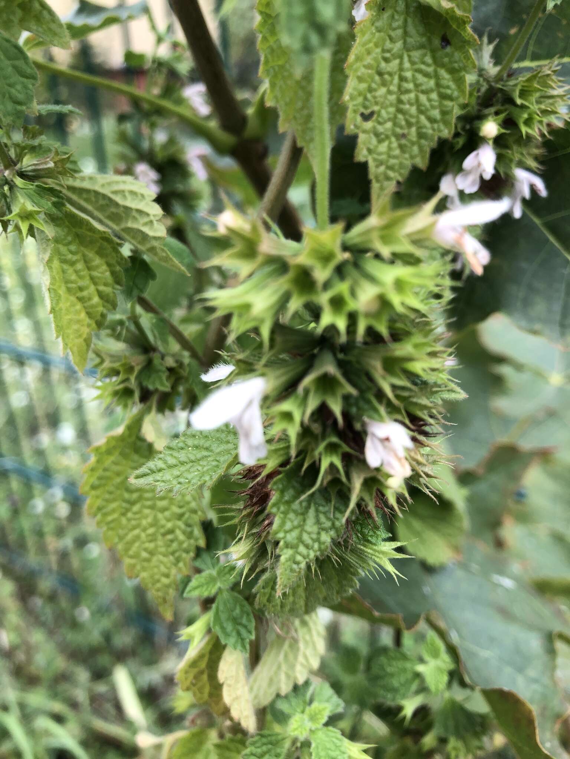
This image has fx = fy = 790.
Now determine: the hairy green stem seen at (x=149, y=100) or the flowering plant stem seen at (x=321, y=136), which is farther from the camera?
hairy green stem
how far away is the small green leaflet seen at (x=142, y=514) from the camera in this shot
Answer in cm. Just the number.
17.1
